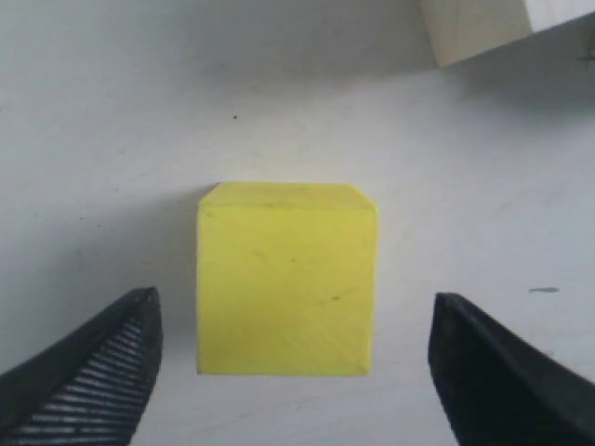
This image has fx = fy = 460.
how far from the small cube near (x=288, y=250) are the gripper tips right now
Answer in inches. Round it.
1
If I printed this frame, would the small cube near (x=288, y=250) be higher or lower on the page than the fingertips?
higher
